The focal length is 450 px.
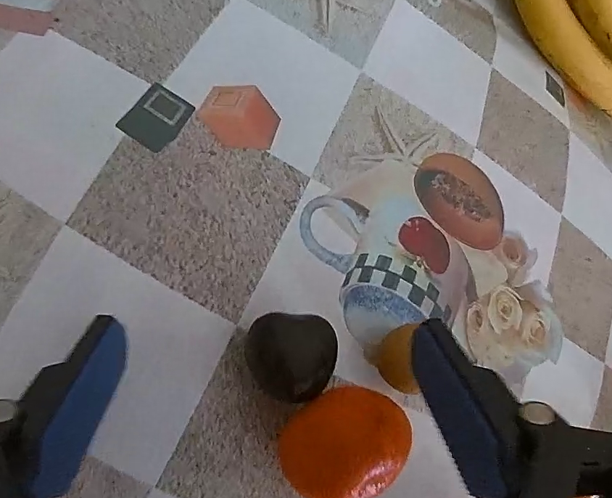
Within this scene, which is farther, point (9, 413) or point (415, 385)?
point (415, 385)

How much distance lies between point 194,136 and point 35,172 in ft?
0.193

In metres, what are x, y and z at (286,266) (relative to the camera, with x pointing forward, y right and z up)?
(0.156, -0.007, -0.006)

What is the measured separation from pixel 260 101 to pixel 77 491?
0.510ft

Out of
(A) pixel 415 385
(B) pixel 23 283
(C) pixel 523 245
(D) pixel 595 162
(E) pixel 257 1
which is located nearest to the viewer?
(B) pixel 23 283

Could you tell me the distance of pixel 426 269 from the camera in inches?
6.93

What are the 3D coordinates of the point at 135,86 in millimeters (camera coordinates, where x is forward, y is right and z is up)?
(149, -63, 60)

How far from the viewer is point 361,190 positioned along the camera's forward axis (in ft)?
0.569

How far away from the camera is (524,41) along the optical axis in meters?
0.251

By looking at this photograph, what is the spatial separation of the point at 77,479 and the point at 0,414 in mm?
67

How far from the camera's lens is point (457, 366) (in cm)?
9.3

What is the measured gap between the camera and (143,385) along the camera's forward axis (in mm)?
129

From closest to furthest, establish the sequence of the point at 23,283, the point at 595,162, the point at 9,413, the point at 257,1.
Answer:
1. the point at 9,413
2. the point at 23,283
3. the point at 257,1
4. the point at 595,162

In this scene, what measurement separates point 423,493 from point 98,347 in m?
0.135

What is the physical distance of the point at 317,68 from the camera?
0.180 metres

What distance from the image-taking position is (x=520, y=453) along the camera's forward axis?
7.0 centimetres

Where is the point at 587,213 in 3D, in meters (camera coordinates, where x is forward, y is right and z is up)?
(0.226, 0.167, 0.016)

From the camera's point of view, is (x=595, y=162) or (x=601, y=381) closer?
(x=601, y=381)

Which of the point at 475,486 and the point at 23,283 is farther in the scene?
the point at 23,283

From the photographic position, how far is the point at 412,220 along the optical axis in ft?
0.588

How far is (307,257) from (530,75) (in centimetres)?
19.3

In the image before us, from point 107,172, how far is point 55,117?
0.030 meters

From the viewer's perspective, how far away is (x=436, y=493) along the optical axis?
0.512 feet
